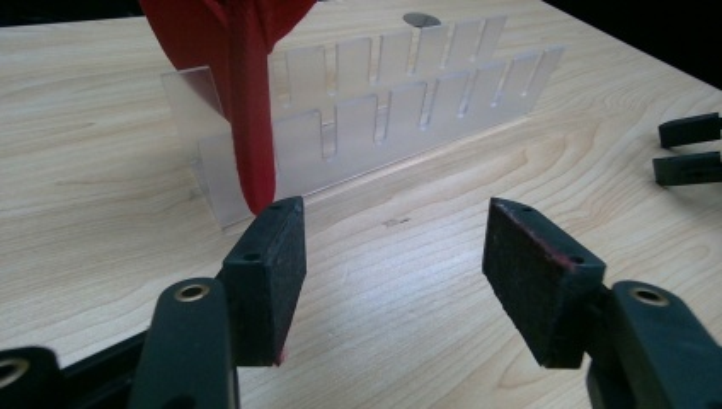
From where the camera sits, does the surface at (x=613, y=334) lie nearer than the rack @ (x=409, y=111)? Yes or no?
yes
